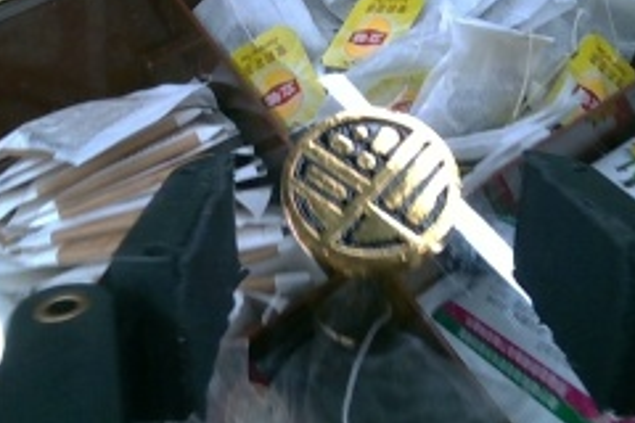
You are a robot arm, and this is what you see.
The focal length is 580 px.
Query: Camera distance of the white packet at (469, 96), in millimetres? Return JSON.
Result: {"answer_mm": 160}
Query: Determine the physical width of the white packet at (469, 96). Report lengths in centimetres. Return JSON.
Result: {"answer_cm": 2.4}
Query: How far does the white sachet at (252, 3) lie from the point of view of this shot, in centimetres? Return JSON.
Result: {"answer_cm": 19.1}
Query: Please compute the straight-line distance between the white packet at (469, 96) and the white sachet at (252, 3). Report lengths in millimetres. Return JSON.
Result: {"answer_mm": 79}
